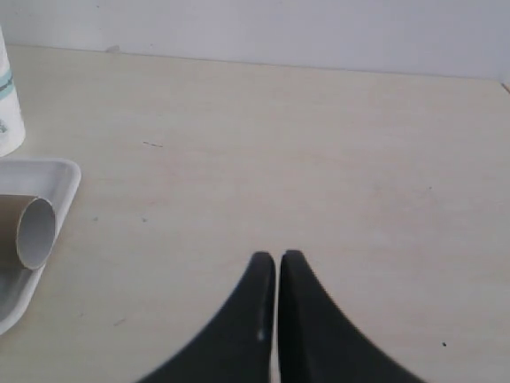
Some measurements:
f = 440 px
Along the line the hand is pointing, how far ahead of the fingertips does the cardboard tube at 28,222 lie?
Approximately 17.6cm.

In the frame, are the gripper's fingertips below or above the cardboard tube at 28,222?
In the frame, the gripper's fingertips are below the cardboard tube at 28,222.

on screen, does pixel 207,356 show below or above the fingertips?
Pixel 207,356 appears below the fingertips in the image.

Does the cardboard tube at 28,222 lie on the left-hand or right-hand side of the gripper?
The cardboard tube at 28,222? left.

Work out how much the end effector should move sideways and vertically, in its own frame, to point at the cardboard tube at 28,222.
Move 17.5cm to the left and 7.2cm down.

